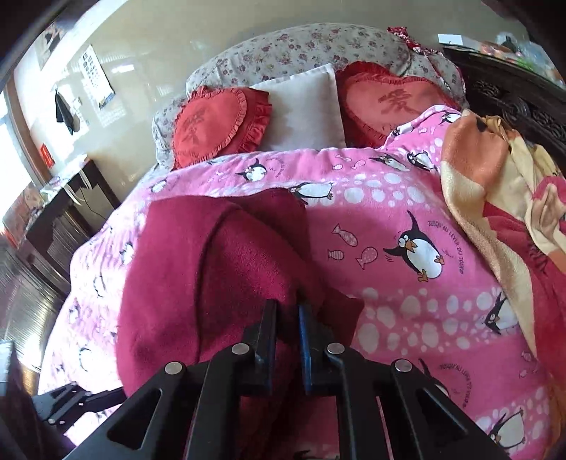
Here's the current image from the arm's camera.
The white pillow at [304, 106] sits 53.7 centimeters from the camera.
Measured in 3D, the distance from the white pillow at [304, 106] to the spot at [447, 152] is 48.2 centimeters.
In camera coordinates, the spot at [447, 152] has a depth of 19.1 centimeters.
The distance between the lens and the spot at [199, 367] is 6.8 centimeters.
